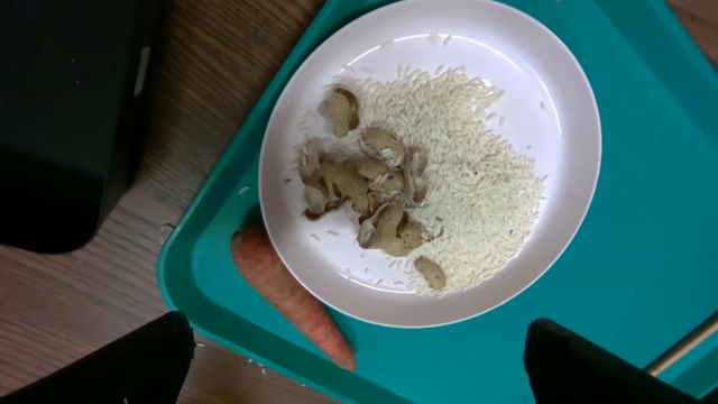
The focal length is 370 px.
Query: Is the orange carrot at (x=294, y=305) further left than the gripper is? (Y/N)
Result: Y
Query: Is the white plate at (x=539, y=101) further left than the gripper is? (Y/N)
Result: N
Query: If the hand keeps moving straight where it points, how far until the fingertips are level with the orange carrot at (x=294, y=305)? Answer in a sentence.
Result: Measured along the approach axis, the fingertips are short of the orange carrot at (x=294, y=305) by 0.093 metres.
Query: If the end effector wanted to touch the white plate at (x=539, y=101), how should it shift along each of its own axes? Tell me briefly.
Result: Go 0.099 metres right, 0.034 metres up and 0.134 metres forward.
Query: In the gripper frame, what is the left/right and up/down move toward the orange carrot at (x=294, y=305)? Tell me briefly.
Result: You'd move 0.038 metres left and 0.075 metres down.
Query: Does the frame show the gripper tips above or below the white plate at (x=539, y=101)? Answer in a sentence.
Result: The gripper tips appear below the white plate at (x=539, y=101) in the frame.
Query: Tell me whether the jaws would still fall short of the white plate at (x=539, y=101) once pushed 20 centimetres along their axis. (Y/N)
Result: N
